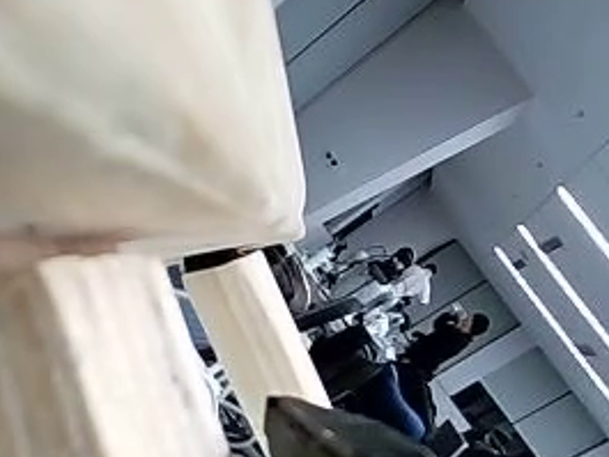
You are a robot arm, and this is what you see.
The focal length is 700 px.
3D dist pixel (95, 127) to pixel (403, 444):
1.7 in.
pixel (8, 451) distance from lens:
2.1 in.
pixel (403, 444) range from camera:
2.8 in.
